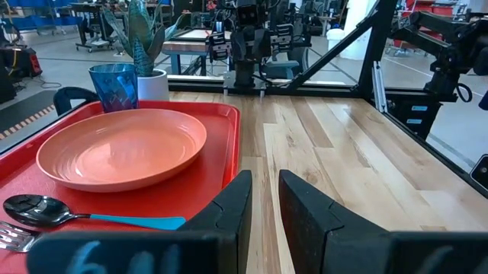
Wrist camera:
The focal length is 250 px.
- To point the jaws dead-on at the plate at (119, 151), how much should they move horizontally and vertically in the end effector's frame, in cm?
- It's 23.1 centimetres to the left and 11.1 centimetres down in the gripper's frame.
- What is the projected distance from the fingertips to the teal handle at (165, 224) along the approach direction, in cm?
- 14.1 centimetres along the approach axis.
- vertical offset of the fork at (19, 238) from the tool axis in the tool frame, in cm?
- For the arm to point straight at the fork at (19, 238), its up/down shift in gripper coordinates is 13.0 centimetres down.
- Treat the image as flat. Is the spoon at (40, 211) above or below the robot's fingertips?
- In the image, the spoon at (40, 211) is below the robot's fingertips.
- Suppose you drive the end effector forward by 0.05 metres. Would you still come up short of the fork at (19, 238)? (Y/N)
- Y.
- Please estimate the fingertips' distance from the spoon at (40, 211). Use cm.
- Around 29.3 centimetres to the spoon at (40, 211).
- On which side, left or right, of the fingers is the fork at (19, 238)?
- Left, as far as I can tell.
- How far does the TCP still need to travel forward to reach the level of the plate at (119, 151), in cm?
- Estimated 29.8 centimetres.
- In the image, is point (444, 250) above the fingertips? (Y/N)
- N.
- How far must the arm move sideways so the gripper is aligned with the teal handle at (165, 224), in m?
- Best guess: 0.105 metres to the left.
